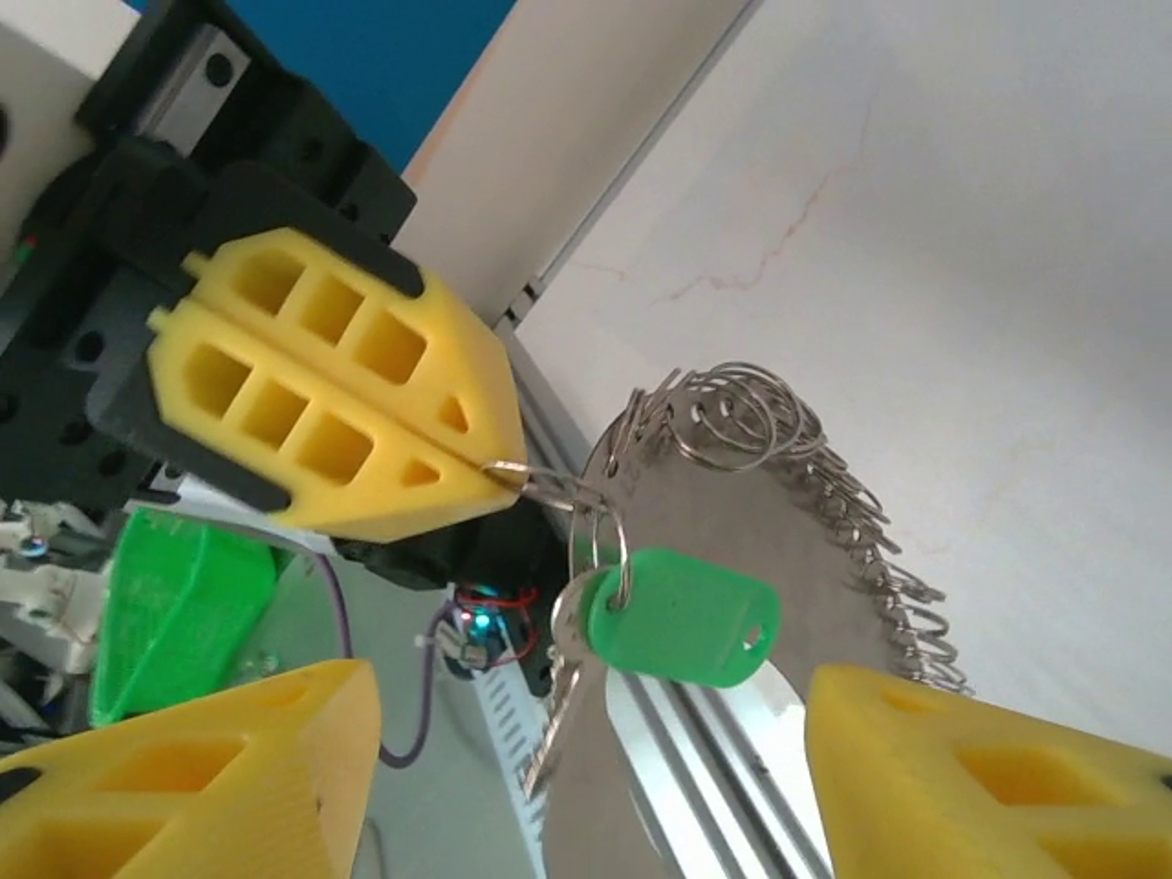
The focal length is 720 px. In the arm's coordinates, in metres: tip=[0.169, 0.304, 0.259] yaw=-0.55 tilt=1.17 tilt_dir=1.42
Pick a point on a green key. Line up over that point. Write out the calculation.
Green key: pixel (682, 621)
Spot straight below the gripper: (1075, 812)
Error right in the image ≈ -0.012 m
Error up in the image ≈ 0.021 m
Image right, in the arm's axes = (cos(yaw), sin(yaw)) = (cos(-0.55), sin(-0.55)) = (0.853, -0.523)
Image up, in the arm's axes = (-sin(yaw), cos(yaw)) = (0.523, 0.853)
Move = error right * image right + error up * image up = -0.012 * (0.853, -0.523) + 0.021 * (0.523, 0.853) = (0.001, 0.024) m
New position = tip + move = (0.169, 0.304) + (0.001, 0.024) = (0.170, 0.328) m
Length of the move = sqrt(0.001^2 + 0.024^2) = 0.024 m
Already lined up (within 0.02 m)? 0.024 >= 0.02, so no
